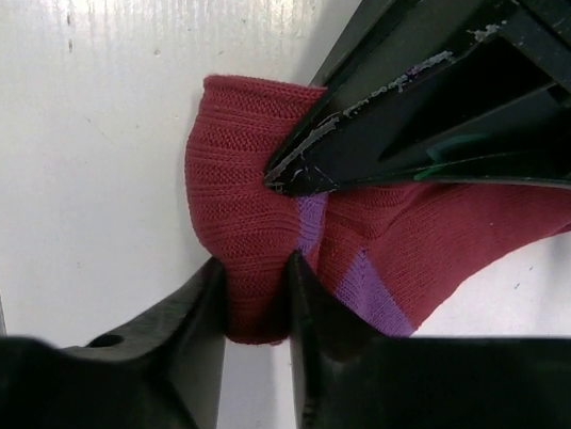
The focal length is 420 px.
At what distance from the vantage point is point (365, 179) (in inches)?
5.11

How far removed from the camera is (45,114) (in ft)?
0.448

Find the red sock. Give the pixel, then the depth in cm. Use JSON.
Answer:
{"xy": [244, 201], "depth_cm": 13.0}

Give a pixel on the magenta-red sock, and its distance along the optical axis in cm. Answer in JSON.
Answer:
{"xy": [244, 179], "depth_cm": 12.8}

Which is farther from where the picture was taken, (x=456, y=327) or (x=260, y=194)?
(x=456, y=327)

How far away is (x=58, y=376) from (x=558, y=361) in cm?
4.3

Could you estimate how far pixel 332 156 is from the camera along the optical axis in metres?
0.120

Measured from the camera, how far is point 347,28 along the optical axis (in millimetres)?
118

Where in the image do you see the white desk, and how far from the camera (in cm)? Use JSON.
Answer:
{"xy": [84, 115], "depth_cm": 13.9}

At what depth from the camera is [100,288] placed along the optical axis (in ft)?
0.515

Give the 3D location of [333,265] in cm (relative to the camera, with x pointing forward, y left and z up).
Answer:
(15.6, -1.8, -1.9)

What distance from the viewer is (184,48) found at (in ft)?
0.459

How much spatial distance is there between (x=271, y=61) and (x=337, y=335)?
10.4 cm

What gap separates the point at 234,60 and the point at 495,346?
132 mm

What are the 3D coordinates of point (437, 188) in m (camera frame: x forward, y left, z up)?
(0.161, -0.058, 0.010)

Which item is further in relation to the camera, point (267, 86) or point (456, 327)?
point (456, 327)

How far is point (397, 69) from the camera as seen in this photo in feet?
0.300

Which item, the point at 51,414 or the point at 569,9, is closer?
the point at 51,414

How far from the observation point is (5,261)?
0.147 meters

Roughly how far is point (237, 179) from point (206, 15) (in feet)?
0.191
